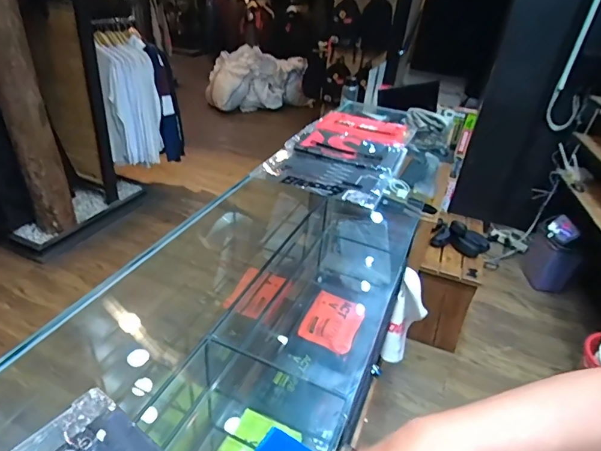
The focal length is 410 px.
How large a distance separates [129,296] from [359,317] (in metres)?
1.553

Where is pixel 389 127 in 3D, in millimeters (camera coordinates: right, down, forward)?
(297, -328, 1391)

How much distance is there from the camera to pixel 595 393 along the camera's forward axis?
1.295 feet

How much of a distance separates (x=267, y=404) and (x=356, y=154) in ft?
2.955

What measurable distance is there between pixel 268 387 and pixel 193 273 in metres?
1.354

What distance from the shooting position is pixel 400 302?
5.636 ft

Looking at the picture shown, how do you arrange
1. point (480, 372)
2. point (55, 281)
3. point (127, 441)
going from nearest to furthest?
point (127, 441) < point (480, 372) < point (55, 281)

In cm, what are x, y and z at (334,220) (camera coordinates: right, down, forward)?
(15.7, -2.5, 189.8)

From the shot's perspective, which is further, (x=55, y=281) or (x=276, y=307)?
(x=55, y=281)

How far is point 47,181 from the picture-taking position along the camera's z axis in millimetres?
2510

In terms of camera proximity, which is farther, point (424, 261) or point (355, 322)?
point (424, 261)

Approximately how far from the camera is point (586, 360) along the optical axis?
1.913 meters

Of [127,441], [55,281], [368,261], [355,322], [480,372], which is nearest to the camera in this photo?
[127,441]

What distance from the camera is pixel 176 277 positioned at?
8.154 feet

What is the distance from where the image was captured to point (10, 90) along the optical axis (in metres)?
2.173

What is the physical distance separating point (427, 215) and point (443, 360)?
87.7cm

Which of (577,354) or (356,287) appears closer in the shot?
(356,287)

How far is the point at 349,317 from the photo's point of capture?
5.535 ft

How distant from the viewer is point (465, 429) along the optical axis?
0.373 meters

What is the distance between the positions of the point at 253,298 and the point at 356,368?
1.662 feet

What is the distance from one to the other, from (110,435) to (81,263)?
2.452 metres

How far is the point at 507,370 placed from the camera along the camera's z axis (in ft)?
7.314

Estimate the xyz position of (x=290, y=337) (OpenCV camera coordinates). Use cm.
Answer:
(-4.9, 53.8, 196.6)
